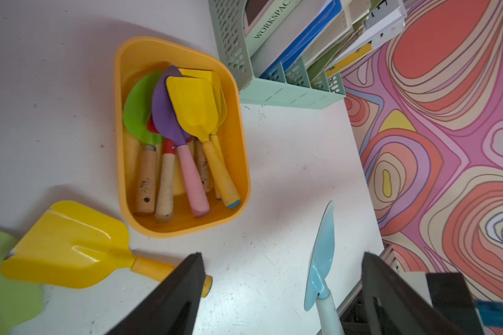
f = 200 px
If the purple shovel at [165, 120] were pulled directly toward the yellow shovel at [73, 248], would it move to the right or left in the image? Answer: Left.
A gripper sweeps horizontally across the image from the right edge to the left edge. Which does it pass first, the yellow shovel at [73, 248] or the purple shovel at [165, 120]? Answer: The purple shovel.
